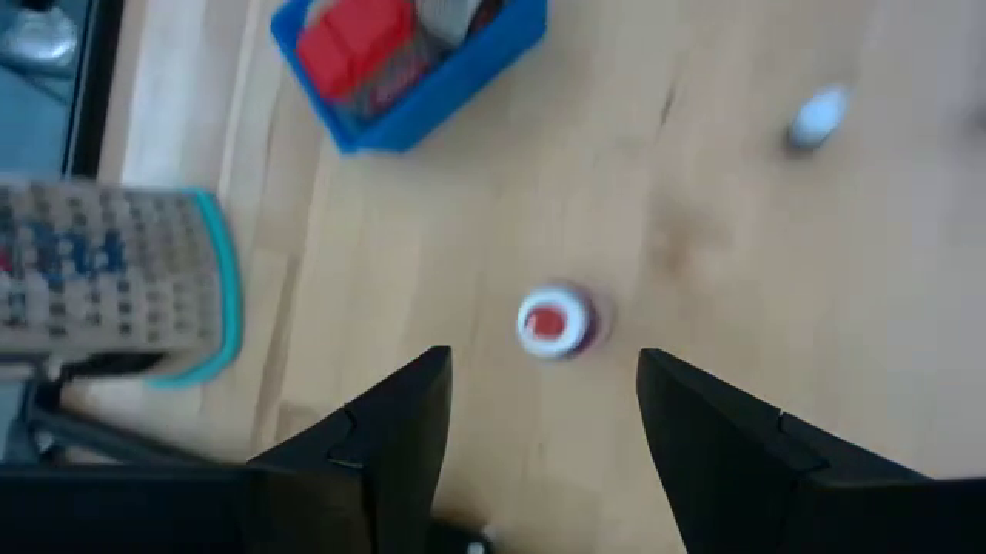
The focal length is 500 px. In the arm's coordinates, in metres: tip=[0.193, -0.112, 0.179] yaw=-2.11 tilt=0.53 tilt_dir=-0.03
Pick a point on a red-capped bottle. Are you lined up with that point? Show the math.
Red-capped bottle: pixel (550, 322)
Going straight down, the gripper lands at: (607, 349)
Error right in the picture ≈ -0.016 m
Error up in the picture ≈ 0.013 m
Picture right, in the arm's axes = (cos(yaw), sin(yaw)) = (cos(-2.11), sin(-2.11)) = (-0.513, -0.858)
Picture up, in the arm's axes = (-sin(yaw), cos(yaw)) = (0.858, -0.513)
Move = error right × picture right + error up × picture up = -0.016 × (-0.513, -0.858) + 0.013 × (0.858, -0.513) = (0.019, 0.007) m
New position = tip + move = (0.193, -0.112) + (0.019, 0.007) = (0.212, -0.105) m
Length of the move = √(0.019² + 0.007²) = 0.02025 m
Lined up (within 0.02 m)? 0.02025 ≥ 0.02, so no
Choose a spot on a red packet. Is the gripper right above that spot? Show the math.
Red packet: pixel (355, 37)
Going straight down, the gripper lands at: (607, 349)
Error right in the picture ≈ -0.119 m
Error up in the picture ≈ 0.162 m
Picture right, in the arm's axes = (cos(yaw), sin(yaw)) = (cos(-2.11), sin(-2.11)) = (-0.513, -0.858)
Picture up, in the arm's axes = (-sin(yaw), cos(yaw)) = (0.858, -0.513)
Move = error right × picture right + error up × picture up = -0.119 × (-0.513, -0.858) + 0.162 × (0.858, -0.513) = (0.200, 0.019) m
New position = tip + move = (0.193, -0.112) + (0.200, 0.019) = (0.393, -0.093) m
Length of the move = √(0.200² + 0.019²) = 0.201 m
Lined up (within 0.02 m)? 0.201 ≥ 0.02, so no
